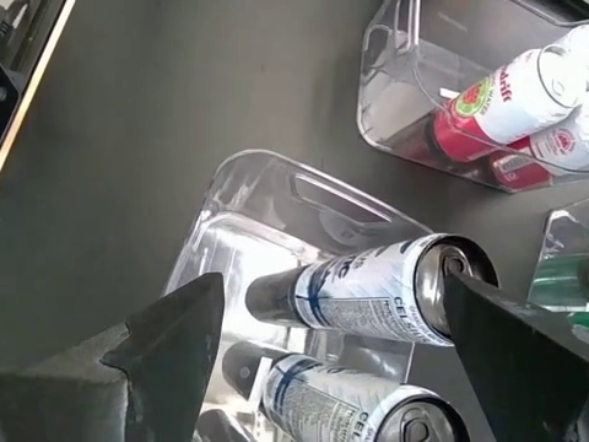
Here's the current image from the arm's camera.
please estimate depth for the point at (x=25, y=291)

26.6 centimeters

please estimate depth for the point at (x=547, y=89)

30.7 centimeters

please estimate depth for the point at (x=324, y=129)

38.0 centimeters

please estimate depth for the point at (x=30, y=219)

27.6 centimeters

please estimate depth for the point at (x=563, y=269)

45.5 centimeters

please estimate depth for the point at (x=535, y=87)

30.9 centimeters

